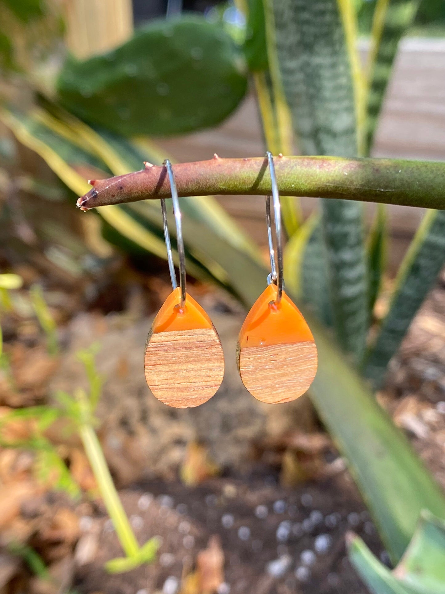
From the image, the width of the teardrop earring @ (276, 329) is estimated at 1.2 cm.
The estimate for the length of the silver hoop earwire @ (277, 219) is 2.6 cm.
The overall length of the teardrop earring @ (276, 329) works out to 4.5 cm.
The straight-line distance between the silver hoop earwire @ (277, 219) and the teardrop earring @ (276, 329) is 2.0 cm.
